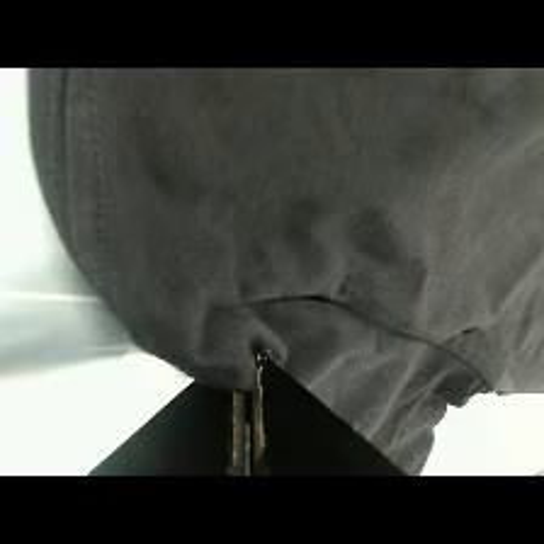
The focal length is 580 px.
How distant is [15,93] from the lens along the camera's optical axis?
0.313ft

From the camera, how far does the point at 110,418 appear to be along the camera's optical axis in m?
0.149

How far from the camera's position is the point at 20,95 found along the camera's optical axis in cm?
9.6

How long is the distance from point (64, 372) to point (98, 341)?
1.1 centimetres

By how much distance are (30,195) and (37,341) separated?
34 mm

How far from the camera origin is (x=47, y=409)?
0.136m

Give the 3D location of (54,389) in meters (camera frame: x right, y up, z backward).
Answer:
(-0.045, -0.025, -0.134)

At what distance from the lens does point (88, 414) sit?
144mm

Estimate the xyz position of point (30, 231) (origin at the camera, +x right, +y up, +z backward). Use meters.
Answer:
(-0.042, 0.009, -0.109)

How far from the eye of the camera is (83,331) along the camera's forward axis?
0.128m

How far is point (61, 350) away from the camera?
0.128m

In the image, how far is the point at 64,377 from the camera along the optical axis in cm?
13.3

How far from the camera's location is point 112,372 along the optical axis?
0.140m

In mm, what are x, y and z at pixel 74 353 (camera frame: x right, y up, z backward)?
(-40, -16, -130)
